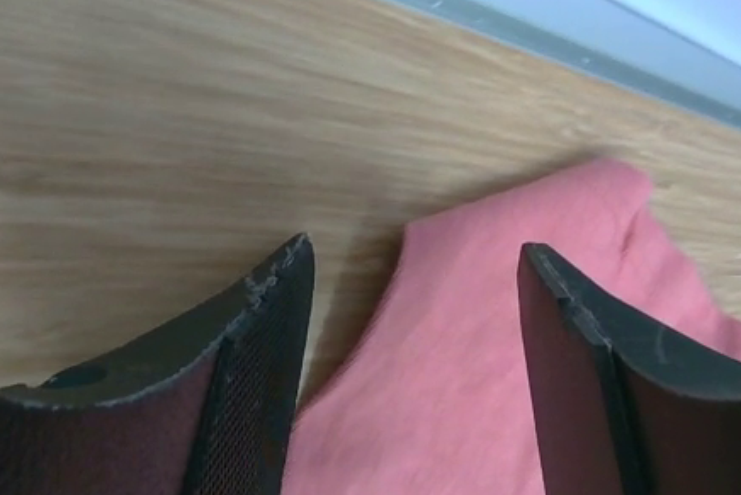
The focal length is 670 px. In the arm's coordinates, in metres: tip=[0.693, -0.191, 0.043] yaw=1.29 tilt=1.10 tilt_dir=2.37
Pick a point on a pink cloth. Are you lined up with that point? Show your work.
Pink cloth: pixel (415, 473)
Spot straight below the gripper: (363, 248)
Error right in the image ~ 0.019 m
Error up in the image ~ -0.061 m
Image right, in the arm's axes = (cos(yaw), sin(yaw)) = (cos(1.29), sin(1.29)) = (0.277, 0.961)
Image up, in the arm's axes = (-sin(yaw), cos(yaw)) = (-0.961, 0.277)
Move = error right * image right + error up * image up = 0.019 * (0.277, 0.961) + (-0.061) * (-0.961, 0.277) = (0.064, 0.001) m
Goal = tip + move = (0.693, -0.191) + (0.064, 0.001) = (0.757, -0.190) m
Distance to move = sqrt(0.064**2 + 0.001**2) = 0.064 m
Lined up (within 0.02 m)? 0.064 >= 0.02, so no
